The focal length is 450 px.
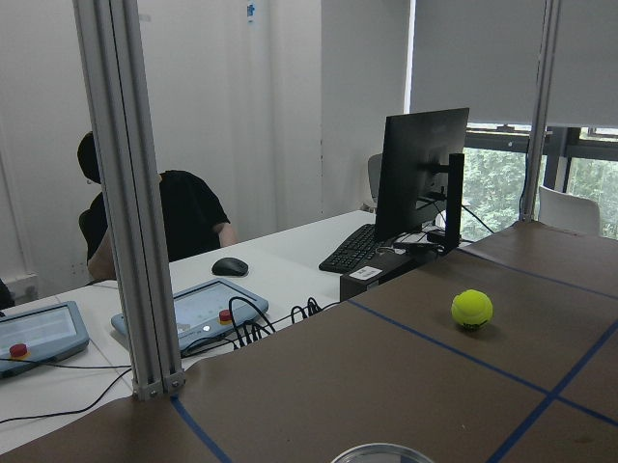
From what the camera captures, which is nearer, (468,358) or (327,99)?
(468,358)

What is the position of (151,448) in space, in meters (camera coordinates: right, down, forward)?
(-0.193, 0.262, 0.546)

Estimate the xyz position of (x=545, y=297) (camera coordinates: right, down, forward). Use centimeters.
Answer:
(47.7, 13.0, 90.5)

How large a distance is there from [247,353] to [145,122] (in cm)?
39.6

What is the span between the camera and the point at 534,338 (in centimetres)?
76.7

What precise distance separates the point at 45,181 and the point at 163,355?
1941 millimetres

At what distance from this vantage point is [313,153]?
8.103 feet

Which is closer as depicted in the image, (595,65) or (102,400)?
(102,400)

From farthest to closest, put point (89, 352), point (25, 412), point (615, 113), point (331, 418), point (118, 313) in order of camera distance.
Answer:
1. point (615, 113)
2. point (118, 313)
3. point (89, 352)
4. point (25, 412)
5. point (331, 418)

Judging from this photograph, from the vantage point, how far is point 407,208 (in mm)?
1219

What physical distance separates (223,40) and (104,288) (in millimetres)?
1922

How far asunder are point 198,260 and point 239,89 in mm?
1627

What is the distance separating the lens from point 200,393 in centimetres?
64.1

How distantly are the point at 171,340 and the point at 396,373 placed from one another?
0.334 meters

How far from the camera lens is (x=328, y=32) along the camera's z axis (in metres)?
2.306

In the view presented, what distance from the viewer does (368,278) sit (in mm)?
1098

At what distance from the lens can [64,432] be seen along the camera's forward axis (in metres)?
0.568

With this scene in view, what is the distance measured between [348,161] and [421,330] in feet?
6.219

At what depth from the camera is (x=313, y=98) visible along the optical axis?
2392 mm

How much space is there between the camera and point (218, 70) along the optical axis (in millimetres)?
2663

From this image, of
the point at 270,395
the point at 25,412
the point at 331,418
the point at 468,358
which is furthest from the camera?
the point at 25,412

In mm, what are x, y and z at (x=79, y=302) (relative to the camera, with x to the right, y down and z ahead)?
(-584, 176, 1141)

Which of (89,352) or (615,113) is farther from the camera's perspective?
(615,113)
